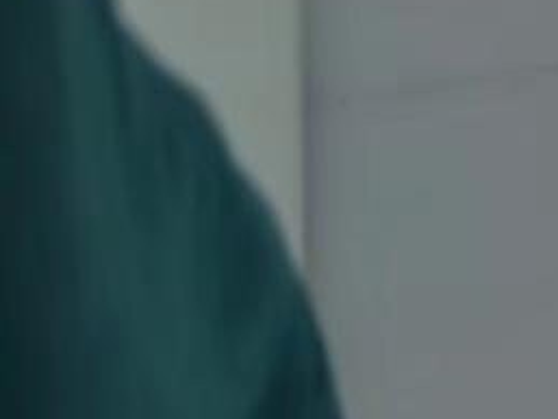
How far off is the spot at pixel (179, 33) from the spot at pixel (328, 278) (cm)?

37.1 centimetres.

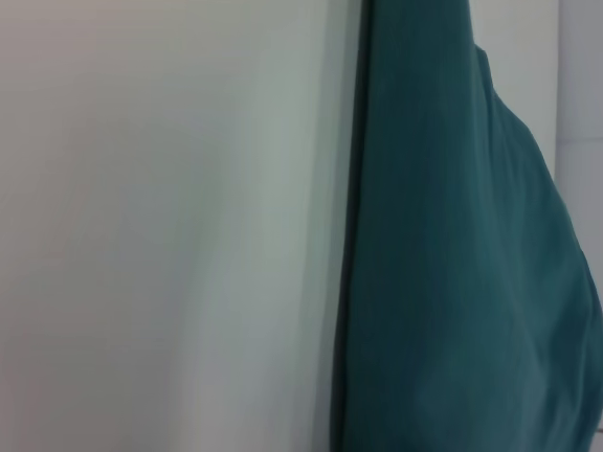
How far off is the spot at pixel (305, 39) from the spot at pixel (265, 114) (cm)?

3.5 centimetres.

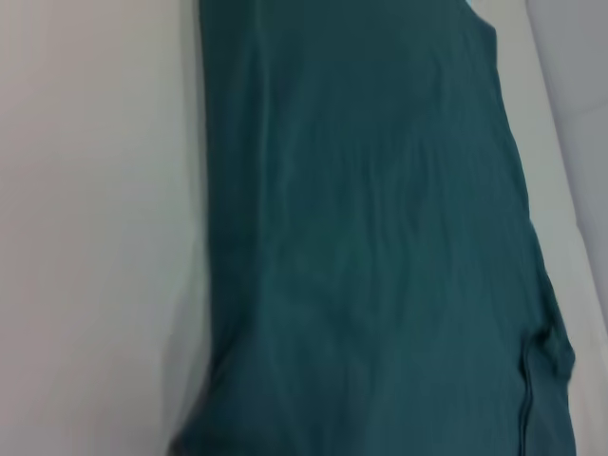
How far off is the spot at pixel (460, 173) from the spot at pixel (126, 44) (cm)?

33.3 centimetres.

